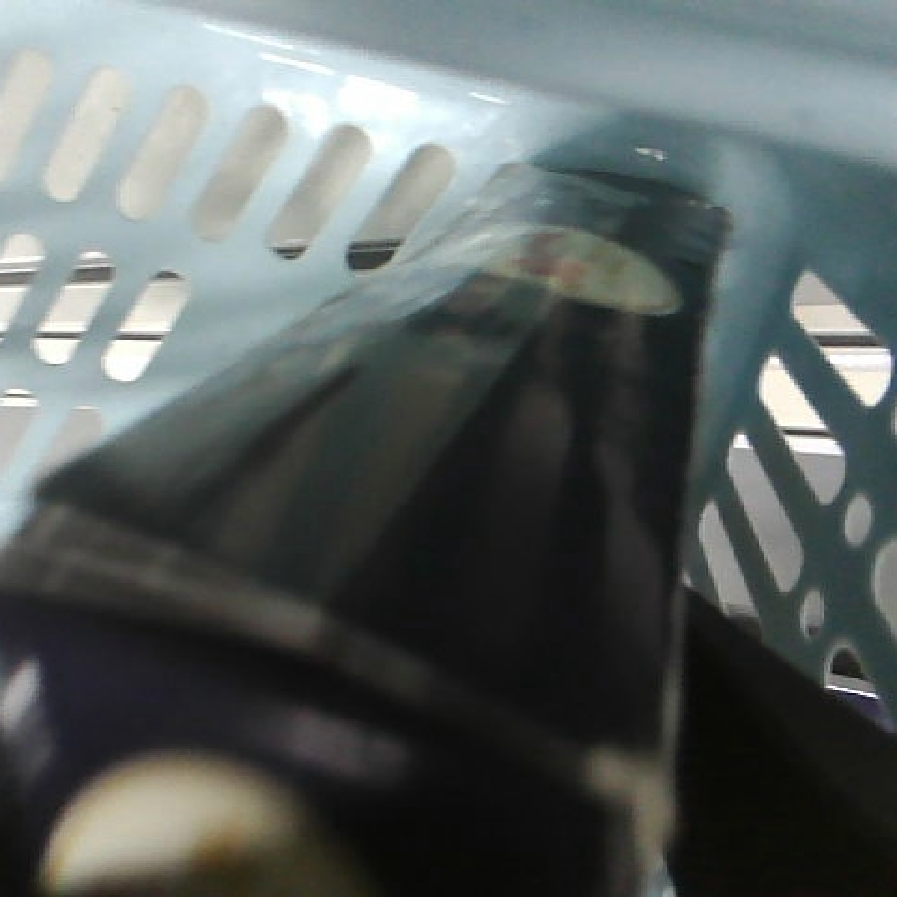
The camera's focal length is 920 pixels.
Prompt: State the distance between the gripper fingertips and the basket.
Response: About 147 mm.

